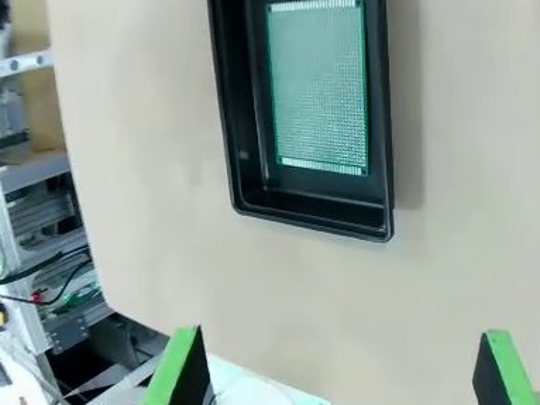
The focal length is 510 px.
<question>hey which is further back, pixel column 171, row 267 or pixel column 371, row 360</question>
<answer>pixel column 171, row 267</answer>
<question>Quick one: depth of pixel column 384, row 233 (cm)?</question>
<answer>31.4</answer>
<question>closer to camera: pixel column 236, row 287 or pixel column 298, row 106?</question>
<answer>pixel column 298, row 106</answer>
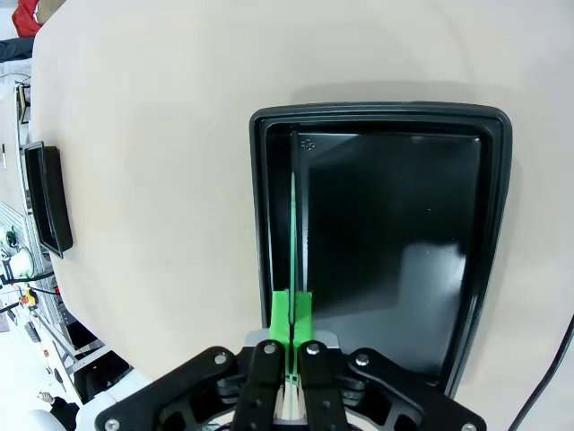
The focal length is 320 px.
<question>hey which is further back, pixel column 41, row 349 or pixel column 240, row 212</question>
<answer>pixel column 41, row 349</answer>
<question>Quick one: depth of pixel column 133, row 222 (cm)?</question>
<answer>32.4</answer>
<question>closer to camera: pixel column 485, row 373 or pixel column 501, row 96?</question>
<answer>pixel column 501, row 96</answer>
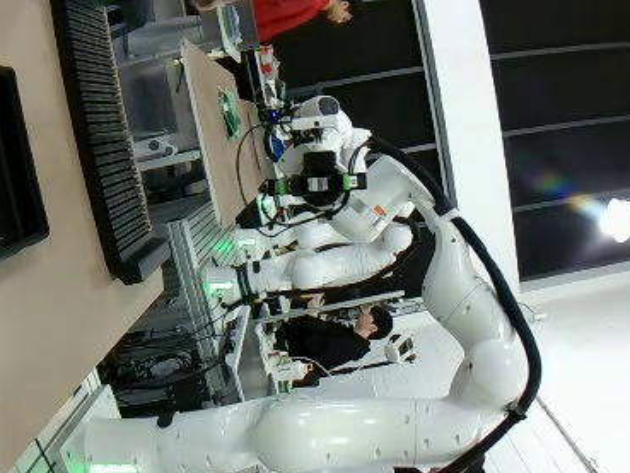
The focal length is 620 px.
<question>hey which is further back, pixel column 565, row 256 or pixel column 627, row 444</question>
<answer>pixel column 565, row 256</answer>
<question>Quick one: depth of pixel column 548, row 125 (cm)?</question>
<answer>517.3</answer>
<question>closer to camera: pixel column 506, row 255 or pixel column 0, row 99?</question>
<answer>pixel column 0, row 99</answer>
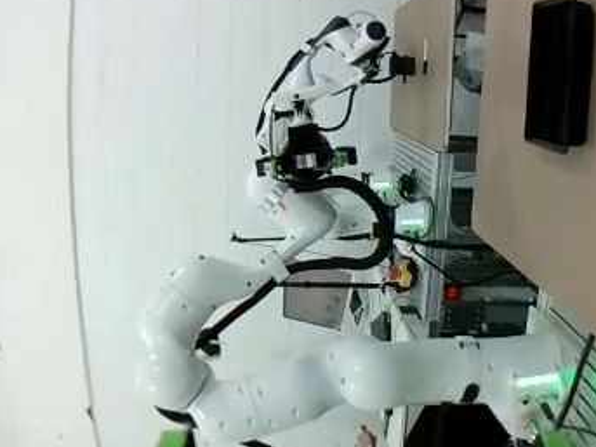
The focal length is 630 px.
<question>hey which is further back, pixel column 426, row 89 or pixel column 4, row 94</question>
<answer>pixel column 4, row 94</answer>
<question>Quick one: depth of pixel column 336, row 303 (cm)?</question>
<answer>326.7</answer>
<question>closer to camera: pixel column 16, row 260 or pixel column 277, row 367?</question>
<answer>pixel column 277, row 367</answer>
